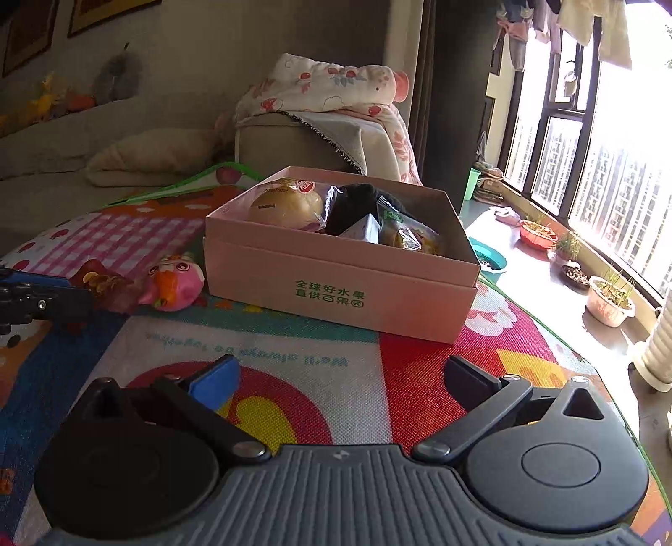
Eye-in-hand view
sensor-to-pixel 318,209 distance: 9.7 in.
pixel 597,313 camera depth: 50.3 in.
closer one (pixel 565,309, pixel 507,178): Pixel 565,309.
depth to pixel 379,94: 19.4 in.
pixel 595,362 depth estimate: 39.7 in.
pixel 289,259 depth: 8.4 in.
